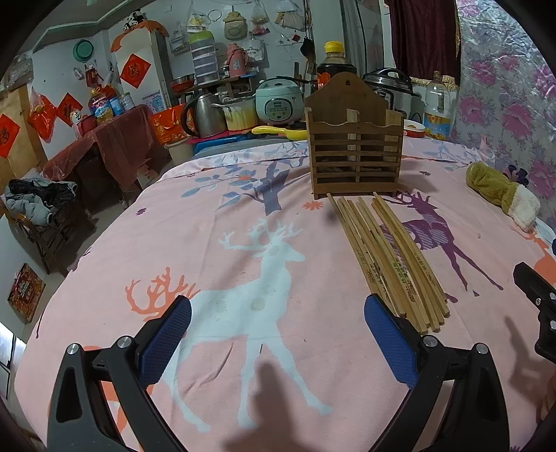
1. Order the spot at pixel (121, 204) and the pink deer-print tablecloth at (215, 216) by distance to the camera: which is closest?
Looks like the pink deer-print tablecloth at (215, 216).
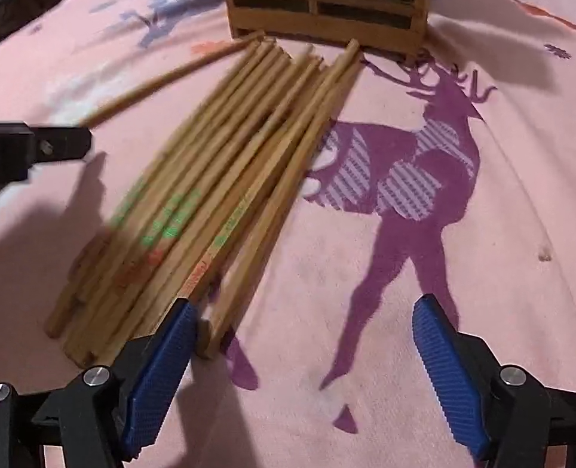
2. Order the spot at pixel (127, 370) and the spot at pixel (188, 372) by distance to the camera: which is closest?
Looks like the spot at pixel (127, 370).
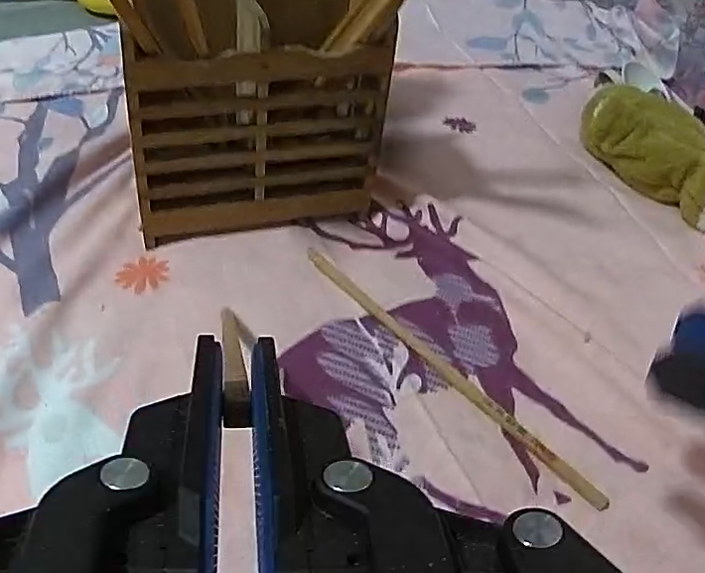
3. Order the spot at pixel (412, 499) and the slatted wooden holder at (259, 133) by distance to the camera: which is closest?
Looks like the spot at pixel (412, 499).
